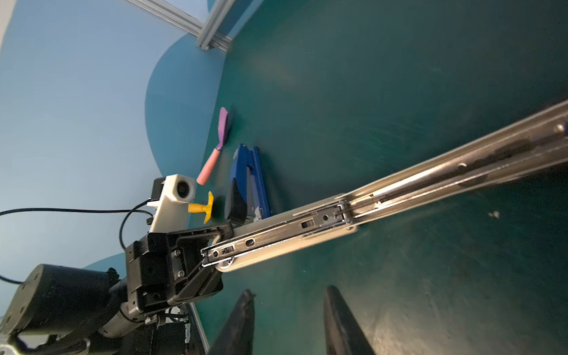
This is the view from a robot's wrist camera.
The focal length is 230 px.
[request] Of pixel (42, 310) and pixel (524, 195), which lies nearer to the camera?
[A] pixel (42, 310)
[B] pixel (524, 195)
[reply] [B] pixel (524, 195)
[request] How far does the camera sit from pixel (485, 89)?
[A] 151.2 cm
[B] 14.3 cm
[C] 31.3 cm
[D] 68.8 cm
[reply] [B] 14.3 cm
[request] What is the depth value of pixel (308, 280)?
[A] 37.0 cm
[B] 24.4 cm
[reply] [B] 24.4 cm
[request] depth of pixel (61, 335)
[A] 150.7 cm
[B] 81.2 cm
[C] 43.7 cm
[D] 23.6 cm
[reply] [D] 23.6 cm
[request] depth check: pixel (239, 324) vs pixel (313, 307), which is farther
[A] pixel (239, 324)
[B] pixel (313, 307)
[reply] [B] pixel (313, 307)
[request] dist pixel (524, 195) to pixel (42, 310)?
[A] 77.3 cm
[B] 36.3 cm
[reply] [B] 36.3 cm
